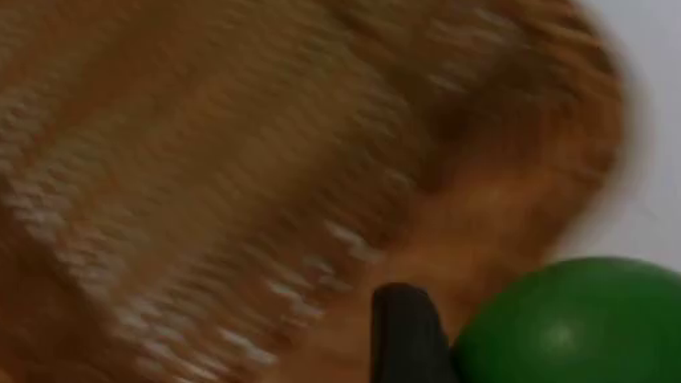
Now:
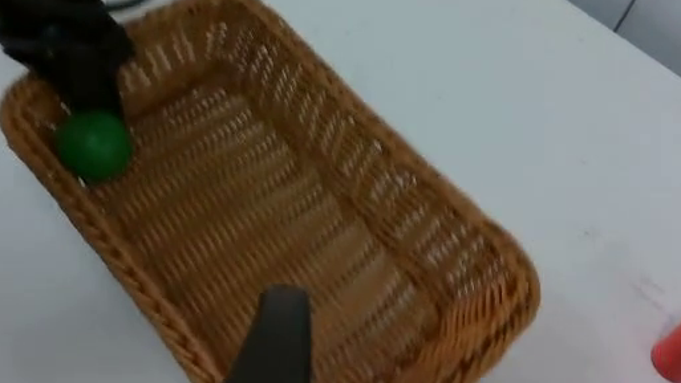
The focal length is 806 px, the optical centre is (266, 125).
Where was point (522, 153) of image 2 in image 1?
[672, 30]
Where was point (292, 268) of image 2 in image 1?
[337, 216]
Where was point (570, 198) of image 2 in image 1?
out of view
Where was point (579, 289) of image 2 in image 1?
out of view
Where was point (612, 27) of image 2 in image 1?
out of view
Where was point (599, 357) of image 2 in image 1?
out of view
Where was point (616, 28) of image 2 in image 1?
out of view
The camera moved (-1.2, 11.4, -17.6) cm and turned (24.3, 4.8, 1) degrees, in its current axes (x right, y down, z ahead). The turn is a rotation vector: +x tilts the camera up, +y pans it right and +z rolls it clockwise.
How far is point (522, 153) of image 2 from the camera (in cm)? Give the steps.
In image 1: (672, 30)
Lens distortion: small
Without the rotation = (672, 30) rotated by (-24.3, -4.8, -1) degrees = (605, 371)
Parallax in y = 371 - 153 = 218 px
Pixels from centre = 371 - 125 = 246 px
Depth = (focal length × move down - pixels from centre × move ahead) / parallax = (806 × 11.4 - 246 × (-17.6)) / 218 = (9188.4 - (-4329.6)) / 218 = 13518 / 218 = 62.0 cm
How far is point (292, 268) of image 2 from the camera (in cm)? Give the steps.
In image 1: (337, 216)
Lens distortion: small
Without the rotation = (337, 216) rotated by (-24.3, -4.8, -1) degrees = (279, 602)
Parallax in y = 602 - 268 = 334 px
Pixels from centre = 602 - 125 = 477 px
Depth = (focal length × move down - pixels from centre × move ahead) / parallax = (806 × 11.4 - 477 × (-17.6)) / 334 = (9188.4 - (-8395.2)) / 334 = 17583.6 / 334 = 52.6 cm
